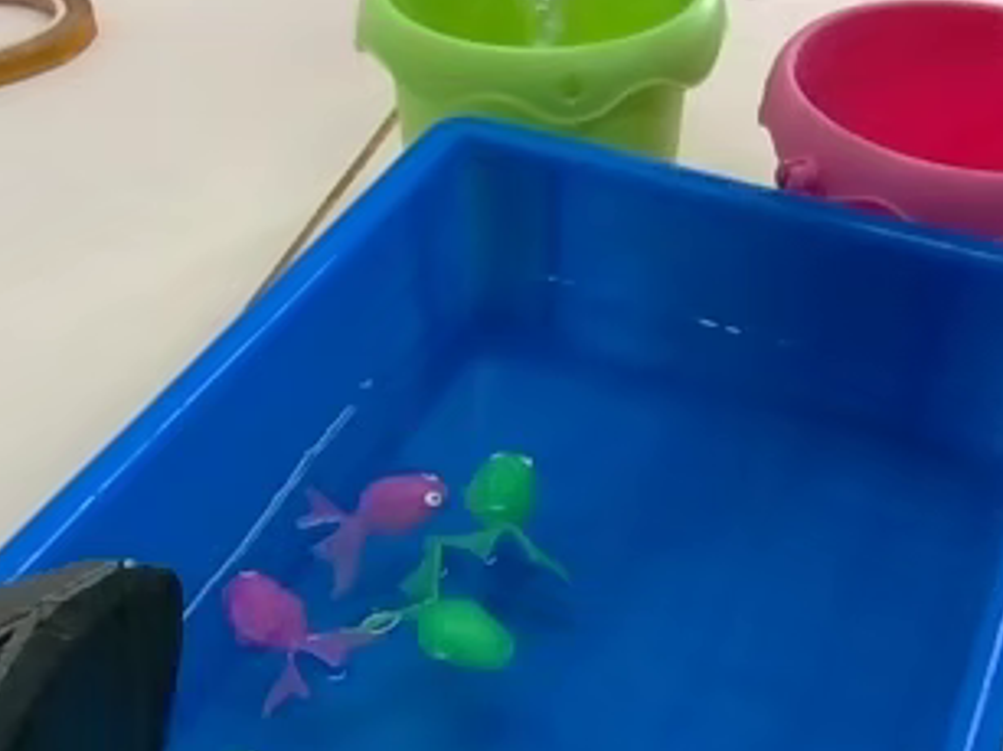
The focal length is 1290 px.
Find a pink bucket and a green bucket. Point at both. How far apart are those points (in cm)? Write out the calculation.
Pink bucket: pixel (985, 119), depth ~ 40.6 cm
Green bucket: pixel (674, 14), depth ~ 40.6 cm
Offset across the image ~ 10.4 cm
Depth offset = 40.6 - 40.6 = 0.0 cm
Total distance = sqrt(offset across the image**2 + depth offset**2) = sqrt(10.4**2 + 0.0**2) = 10.4 cm
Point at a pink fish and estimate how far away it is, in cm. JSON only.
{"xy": [396, 504], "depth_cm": 33.9}
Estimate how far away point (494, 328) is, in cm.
39.3
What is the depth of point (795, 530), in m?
0.35
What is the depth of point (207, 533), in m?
0.29
